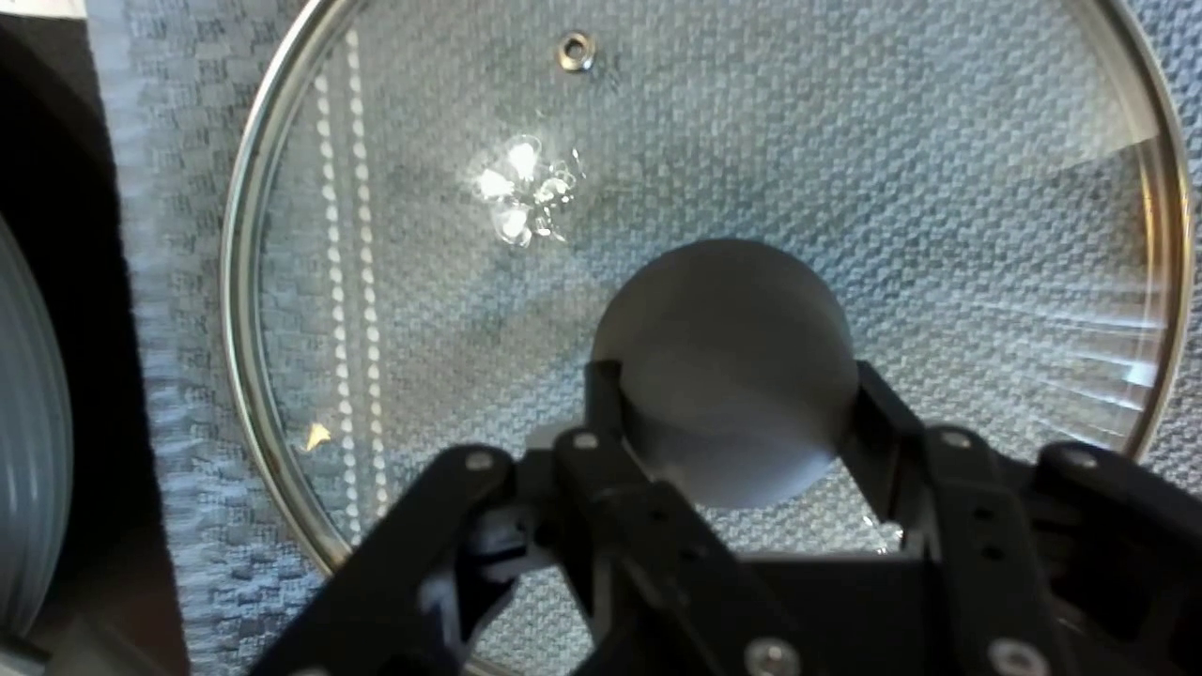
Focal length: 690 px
The dark knob at (728, 366) measures 5.2 cm across.
Along the camera's viewing axis, the dark knob at (728, 366) is 14.6 cm out.
